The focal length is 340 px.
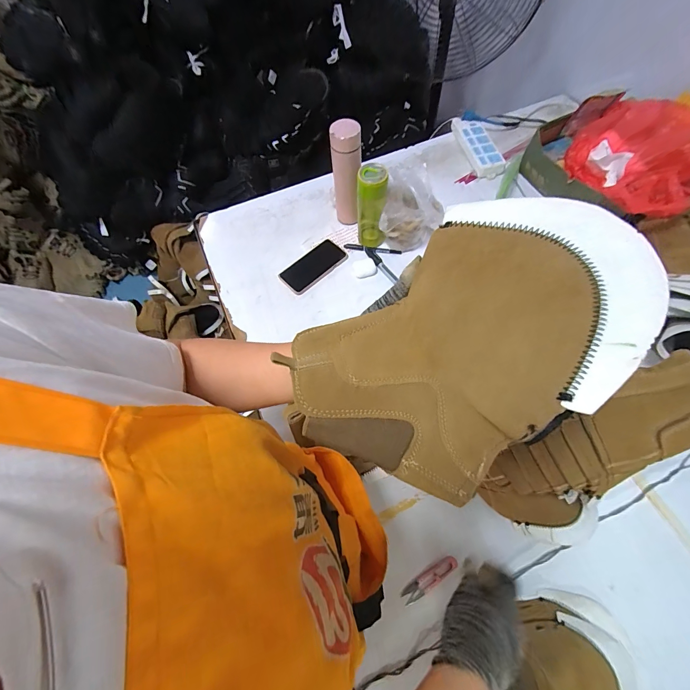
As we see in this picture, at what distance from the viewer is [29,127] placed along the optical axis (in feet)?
5.121

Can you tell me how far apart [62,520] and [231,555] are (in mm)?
99

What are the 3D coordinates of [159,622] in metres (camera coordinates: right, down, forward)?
(-0.089, 0.134, 0.163)

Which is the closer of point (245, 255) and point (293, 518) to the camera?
point (293, 518)

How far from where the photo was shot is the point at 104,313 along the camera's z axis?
29.9cm

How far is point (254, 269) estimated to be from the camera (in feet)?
2.767

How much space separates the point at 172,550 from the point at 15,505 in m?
0.074

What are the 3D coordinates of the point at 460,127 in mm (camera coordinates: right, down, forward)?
(353, -663, 1036)

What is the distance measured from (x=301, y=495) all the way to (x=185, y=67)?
6.182 feet

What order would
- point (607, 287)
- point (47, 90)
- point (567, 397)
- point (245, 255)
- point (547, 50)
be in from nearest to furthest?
point (567, 397) → point (607, 287) → point (245, 255) → point (547, 50) → point (47, 90)

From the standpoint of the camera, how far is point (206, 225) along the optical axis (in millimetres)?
932

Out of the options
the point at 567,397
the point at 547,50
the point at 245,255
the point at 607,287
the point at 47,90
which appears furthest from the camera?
the point at 47,90

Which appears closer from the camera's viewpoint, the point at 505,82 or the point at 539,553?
the point at 539,553

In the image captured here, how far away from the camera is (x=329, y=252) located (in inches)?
33.82

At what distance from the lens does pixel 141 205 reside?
5.364 ft

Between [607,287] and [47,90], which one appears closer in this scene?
[607,287]

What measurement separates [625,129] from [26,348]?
118.6cm

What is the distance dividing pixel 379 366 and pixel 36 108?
7.100 feet

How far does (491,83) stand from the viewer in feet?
4.055

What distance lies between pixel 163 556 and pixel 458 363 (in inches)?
8.17

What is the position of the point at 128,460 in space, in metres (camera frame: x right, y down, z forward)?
(-0.122, 0.065, 0.192)

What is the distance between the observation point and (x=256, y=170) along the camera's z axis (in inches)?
57.75

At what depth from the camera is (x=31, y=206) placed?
1.599 metres
